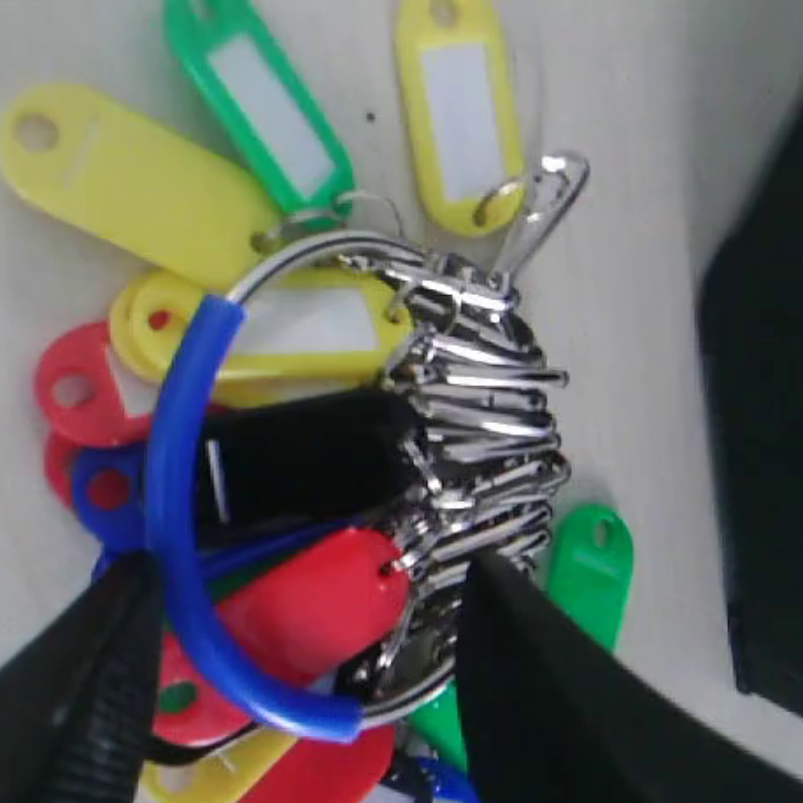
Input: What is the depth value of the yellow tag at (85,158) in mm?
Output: about 134 mm
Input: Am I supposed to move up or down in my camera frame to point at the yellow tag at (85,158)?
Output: up
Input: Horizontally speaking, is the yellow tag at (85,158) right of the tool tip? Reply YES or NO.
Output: NO
